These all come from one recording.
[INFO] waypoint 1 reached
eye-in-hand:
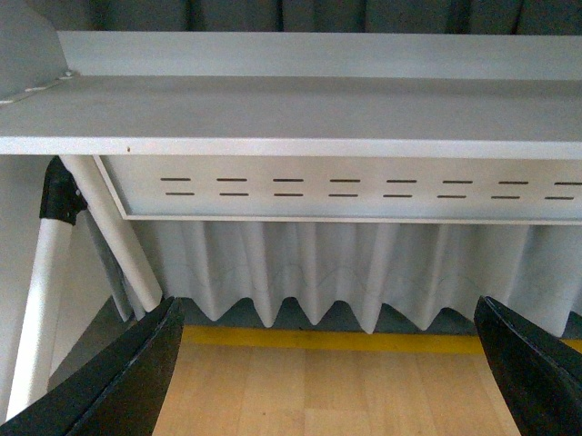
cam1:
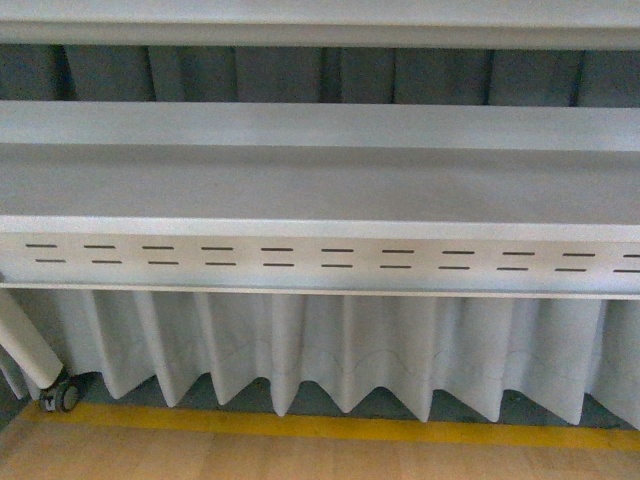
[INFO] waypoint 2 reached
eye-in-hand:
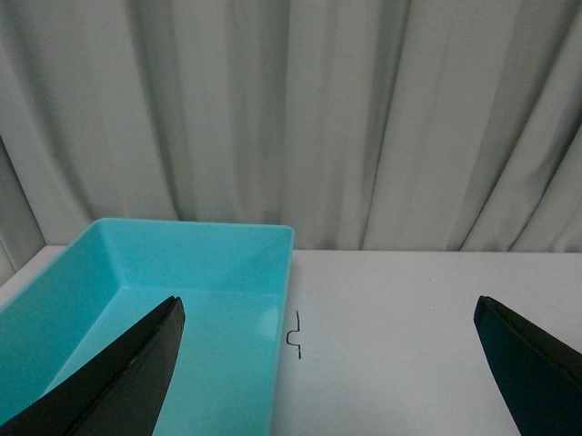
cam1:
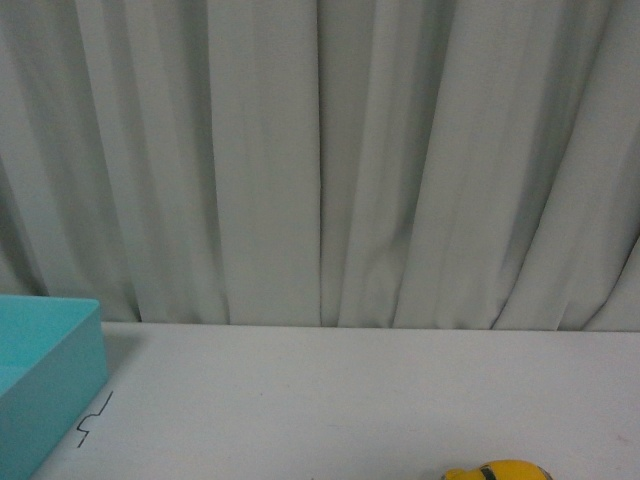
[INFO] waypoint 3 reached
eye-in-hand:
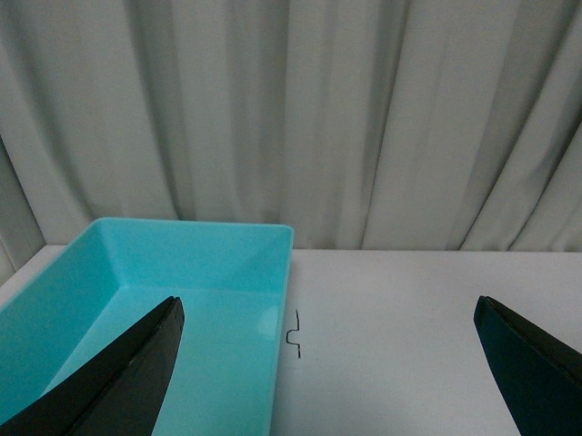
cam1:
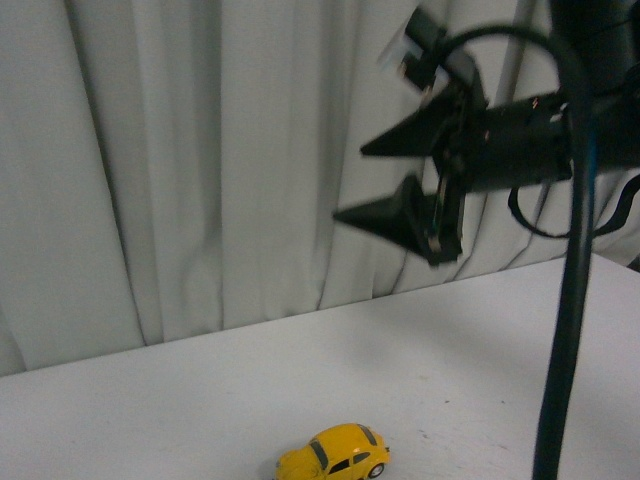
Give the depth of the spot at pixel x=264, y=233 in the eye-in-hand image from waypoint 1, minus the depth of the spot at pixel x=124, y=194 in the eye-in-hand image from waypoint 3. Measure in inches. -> 5.9 in
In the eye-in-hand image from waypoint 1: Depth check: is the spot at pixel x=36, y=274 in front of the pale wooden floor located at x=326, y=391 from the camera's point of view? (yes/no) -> yes
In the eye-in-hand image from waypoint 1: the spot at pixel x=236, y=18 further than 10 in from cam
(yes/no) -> yes
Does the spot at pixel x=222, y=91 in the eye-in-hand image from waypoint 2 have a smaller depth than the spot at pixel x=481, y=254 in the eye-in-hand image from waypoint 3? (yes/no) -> yes
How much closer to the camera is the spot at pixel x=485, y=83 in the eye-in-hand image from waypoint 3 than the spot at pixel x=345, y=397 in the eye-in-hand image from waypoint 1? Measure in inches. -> 10.6 in
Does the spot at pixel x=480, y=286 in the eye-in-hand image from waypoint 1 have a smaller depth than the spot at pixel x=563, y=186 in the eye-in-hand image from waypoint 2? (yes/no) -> no
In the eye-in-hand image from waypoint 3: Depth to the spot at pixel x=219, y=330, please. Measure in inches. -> 16.7 in
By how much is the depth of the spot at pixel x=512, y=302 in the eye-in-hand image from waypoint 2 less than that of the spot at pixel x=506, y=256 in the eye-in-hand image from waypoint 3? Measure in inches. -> 3.3 in
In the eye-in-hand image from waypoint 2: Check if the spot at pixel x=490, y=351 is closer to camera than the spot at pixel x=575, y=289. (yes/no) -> yes
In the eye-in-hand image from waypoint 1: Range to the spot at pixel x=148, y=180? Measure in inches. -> 21.5 in
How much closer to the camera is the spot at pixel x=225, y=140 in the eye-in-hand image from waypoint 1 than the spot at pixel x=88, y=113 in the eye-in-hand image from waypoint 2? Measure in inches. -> 3.9 in
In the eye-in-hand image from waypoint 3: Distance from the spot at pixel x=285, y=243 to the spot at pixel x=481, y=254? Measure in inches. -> 13.1 in
